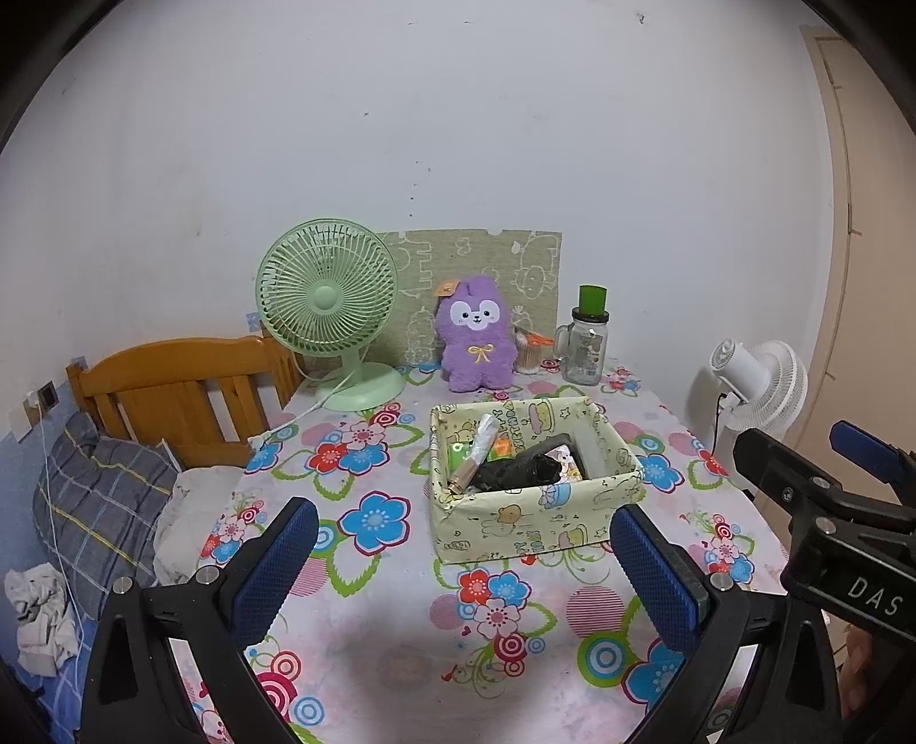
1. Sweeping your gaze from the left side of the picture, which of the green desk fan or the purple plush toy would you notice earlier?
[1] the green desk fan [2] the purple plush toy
1
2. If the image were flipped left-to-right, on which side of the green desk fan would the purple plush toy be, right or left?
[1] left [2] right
1
